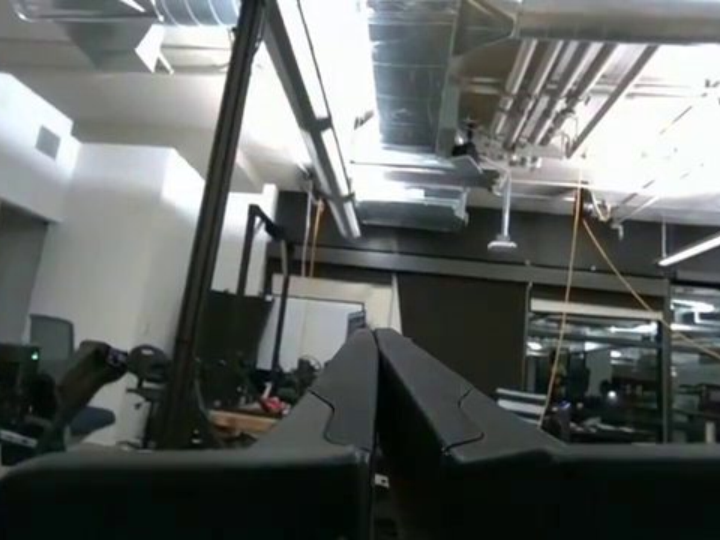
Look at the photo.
Has pixel x=54, y=111 got more than 300cm of space between it and the camera?
=> yes
What's the distance to pixel x=716, y=303 from the camera position?
=> about 487cm
farther from camera: pixel x=269, y=105 or pixel x=189, y=48?
=> pixel x=269, y=105
Find the distance between pixel x=69, y=93 and the camera.
=> about 403cm
What distance separates pixel x=302, y=27 from the camera?
=> about 283cm
What's the camera's distance to pixel x=587, y=74?
=> about 311cm
